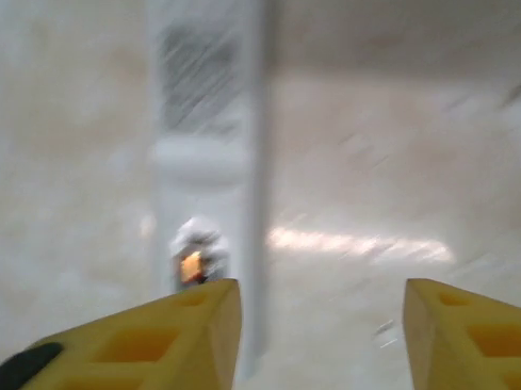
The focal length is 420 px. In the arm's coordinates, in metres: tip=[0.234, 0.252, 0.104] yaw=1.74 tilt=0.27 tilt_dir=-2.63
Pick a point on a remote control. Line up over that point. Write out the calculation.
Remote control: pixel (209, 136)
Going straight down, the gripper lands at: (341, 175)
Error right in the picture ≈ -0.052 m
Error up in the picture ≈ 0.020 m
Picture right, in the arm's axes = (cos(yaw), sin(yaw)) = (cos(1.74), sin(1.74)) = (-0.168, 0.986)
Picture up, in the arm's axes = (-sin(yaw), cos(yaw)) = (-0.986, -0.168)
Move = error right × picture right + error up × picture up = -0.052 × (-0.168, 0.986) + 0.020 × (-0.986, -0.168) = (-0.011, -0.055) m
Goal = tip + move = (0.234, 0.252) + (-0.011, -0.055) = (0.223, 0.197) m
Distance to move = √((-0.011)² + (-0.055)²) = 0.056 m
Already lined up (within 0.02 m)? 0.056 ≥ 0.02, so no
